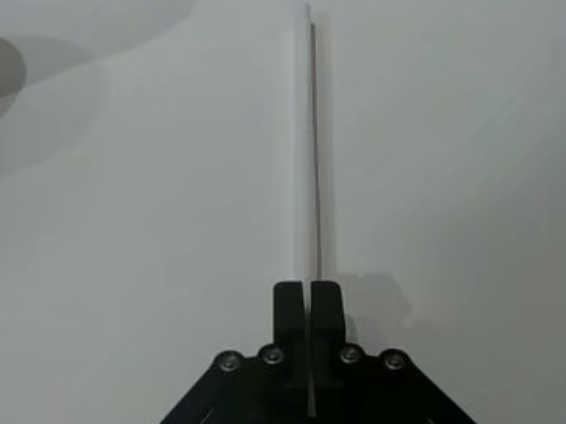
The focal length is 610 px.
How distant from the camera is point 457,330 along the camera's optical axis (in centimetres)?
18.9

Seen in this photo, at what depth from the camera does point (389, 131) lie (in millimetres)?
245

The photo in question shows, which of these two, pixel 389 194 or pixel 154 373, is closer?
pixel 154 373

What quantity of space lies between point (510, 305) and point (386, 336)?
0.042m

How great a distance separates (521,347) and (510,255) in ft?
0.110

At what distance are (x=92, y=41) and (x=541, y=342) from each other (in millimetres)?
221

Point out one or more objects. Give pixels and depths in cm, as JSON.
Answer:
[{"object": "straw", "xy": [311, 149], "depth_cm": 23.3}]

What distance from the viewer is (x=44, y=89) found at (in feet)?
0.825

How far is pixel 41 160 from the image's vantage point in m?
0.226

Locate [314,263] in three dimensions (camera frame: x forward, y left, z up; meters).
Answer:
(0.200, -0.010, -0.016)

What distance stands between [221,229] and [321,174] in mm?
44

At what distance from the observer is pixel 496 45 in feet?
0.931

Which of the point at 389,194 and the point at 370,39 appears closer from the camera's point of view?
the point at 389,194

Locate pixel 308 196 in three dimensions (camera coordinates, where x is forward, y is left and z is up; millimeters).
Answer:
(218, -9, 6)

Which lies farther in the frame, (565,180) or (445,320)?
(565,180)

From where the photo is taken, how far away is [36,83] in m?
0.255

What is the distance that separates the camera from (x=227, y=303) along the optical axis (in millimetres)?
192

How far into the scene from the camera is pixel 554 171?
0.765 feet
